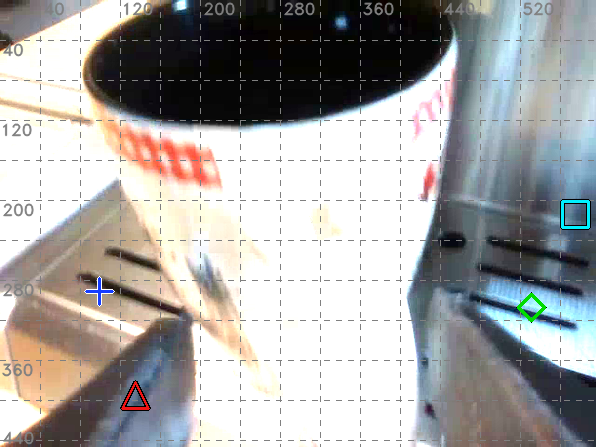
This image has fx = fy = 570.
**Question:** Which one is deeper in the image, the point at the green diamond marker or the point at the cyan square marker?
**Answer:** point at the cyan square marker

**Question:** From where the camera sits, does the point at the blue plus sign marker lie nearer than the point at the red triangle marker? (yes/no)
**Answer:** No

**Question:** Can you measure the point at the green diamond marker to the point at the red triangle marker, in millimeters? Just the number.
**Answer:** 156

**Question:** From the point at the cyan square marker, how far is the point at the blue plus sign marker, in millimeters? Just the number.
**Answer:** 197

